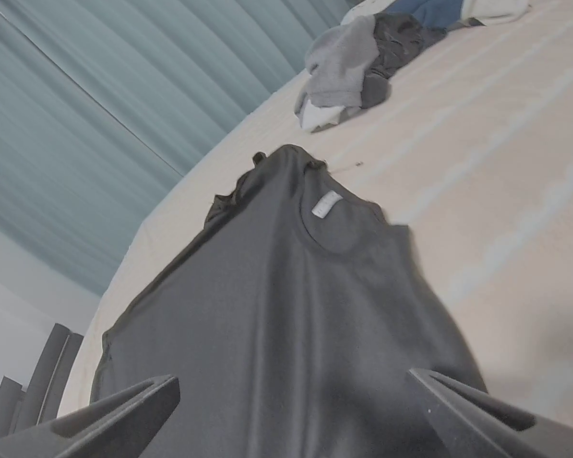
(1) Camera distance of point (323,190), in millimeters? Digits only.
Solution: 281
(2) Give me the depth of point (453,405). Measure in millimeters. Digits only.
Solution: 56
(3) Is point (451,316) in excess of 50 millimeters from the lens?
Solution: Yes
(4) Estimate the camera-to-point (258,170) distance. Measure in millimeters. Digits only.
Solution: 417
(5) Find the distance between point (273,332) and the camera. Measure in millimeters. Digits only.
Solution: 197
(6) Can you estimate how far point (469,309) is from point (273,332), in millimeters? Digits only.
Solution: 146
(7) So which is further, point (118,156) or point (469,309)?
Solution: point (118,156)
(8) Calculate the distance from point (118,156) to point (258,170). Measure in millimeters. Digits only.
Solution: 1565
